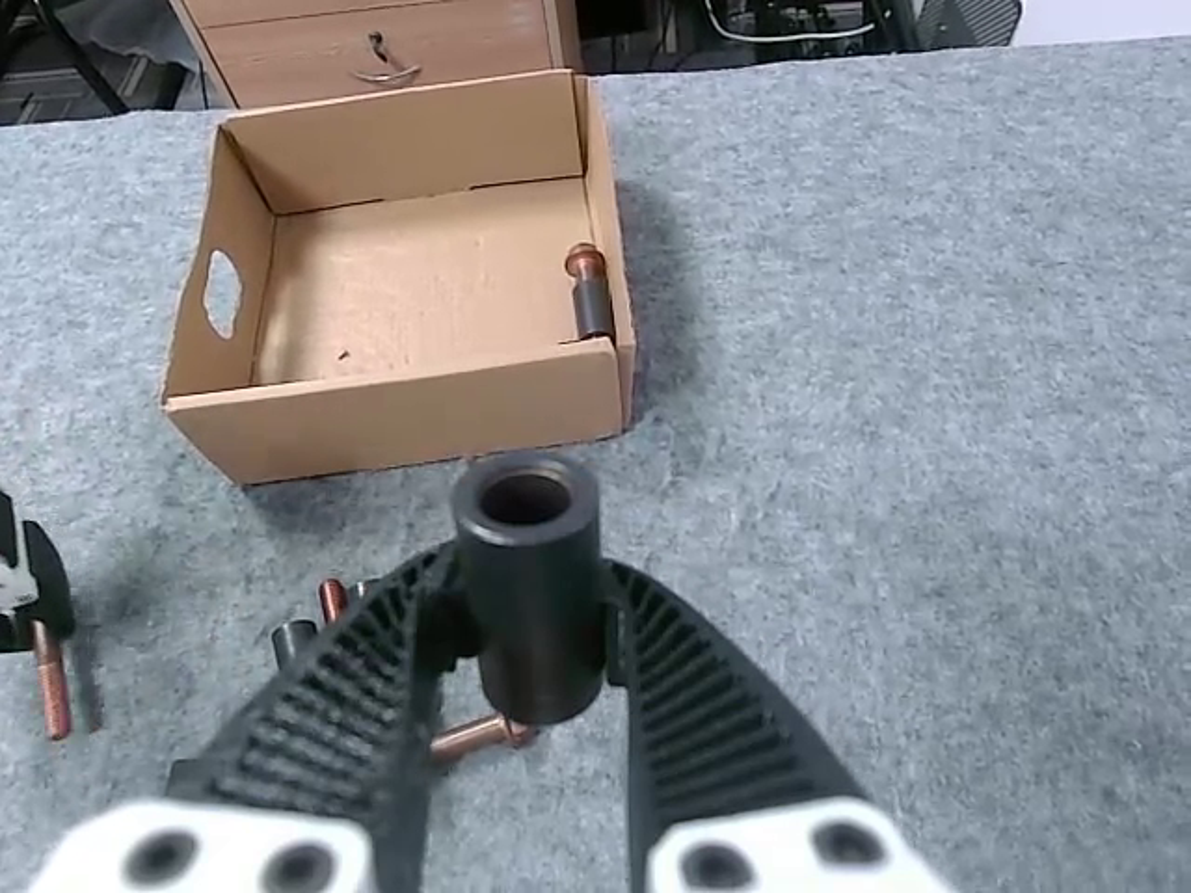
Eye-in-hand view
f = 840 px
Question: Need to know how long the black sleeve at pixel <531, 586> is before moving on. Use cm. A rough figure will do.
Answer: About 4 cm.

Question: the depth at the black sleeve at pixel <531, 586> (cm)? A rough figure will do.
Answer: Its depth is about 11 cm.

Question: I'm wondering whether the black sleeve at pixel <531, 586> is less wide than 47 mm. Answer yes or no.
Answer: yes

